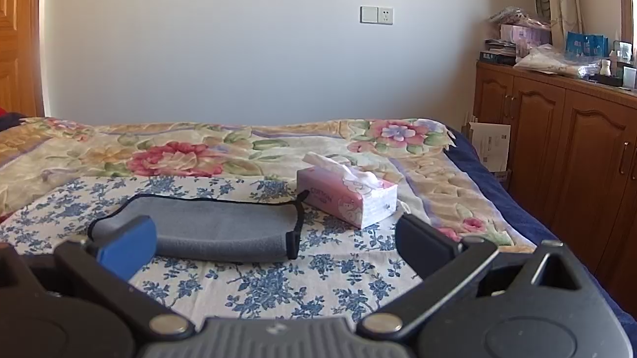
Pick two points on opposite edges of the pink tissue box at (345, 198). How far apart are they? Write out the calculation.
Physical size ≈ 16.8 cm
Opposite edges: (297, 189), (395, 209)
Apparent size = √((395 − 297)² + (209 − 189)²) = 100 px
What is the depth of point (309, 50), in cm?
176.7
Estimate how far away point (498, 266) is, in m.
0.074
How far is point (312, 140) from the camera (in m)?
1.007
